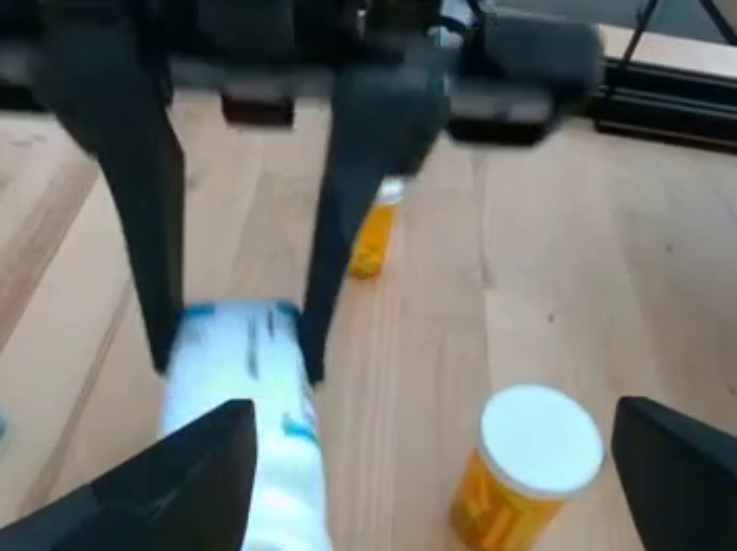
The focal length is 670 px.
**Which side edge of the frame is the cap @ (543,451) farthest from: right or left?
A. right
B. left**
B

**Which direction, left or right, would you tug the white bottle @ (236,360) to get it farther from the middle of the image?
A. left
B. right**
A

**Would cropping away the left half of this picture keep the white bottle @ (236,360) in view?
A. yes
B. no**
B

